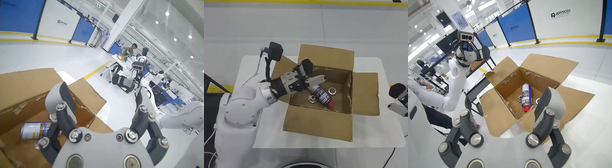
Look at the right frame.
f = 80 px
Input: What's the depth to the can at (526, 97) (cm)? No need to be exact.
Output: 47 centimetres.
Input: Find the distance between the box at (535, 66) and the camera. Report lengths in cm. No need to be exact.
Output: 46 centimetres.
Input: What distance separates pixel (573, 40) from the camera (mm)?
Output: 1645 millimetres.
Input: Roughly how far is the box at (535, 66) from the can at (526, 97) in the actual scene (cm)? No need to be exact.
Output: 19 centimetres.
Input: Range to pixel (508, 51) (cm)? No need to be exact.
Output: 297 centimetres.
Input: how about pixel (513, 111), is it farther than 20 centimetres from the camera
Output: Yep.
